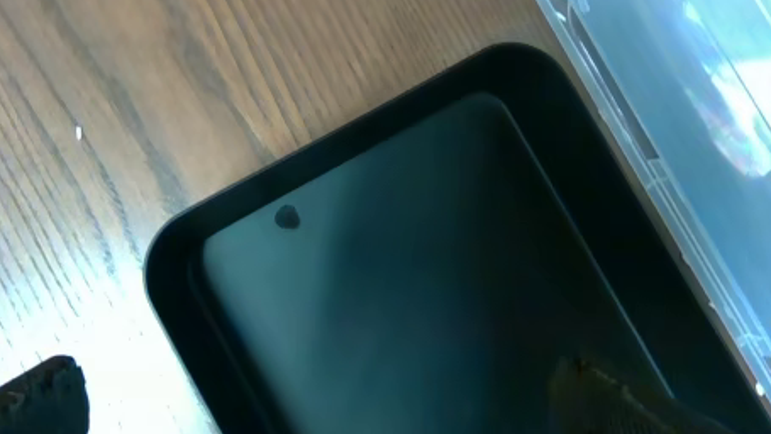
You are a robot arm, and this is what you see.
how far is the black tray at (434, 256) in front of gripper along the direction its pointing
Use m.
approximately 0.145 m
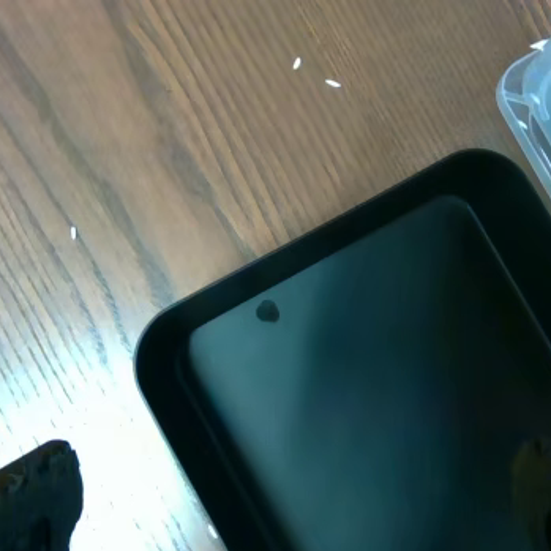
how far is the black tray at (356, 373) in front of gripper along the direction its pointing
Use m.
approximately 0.137 m
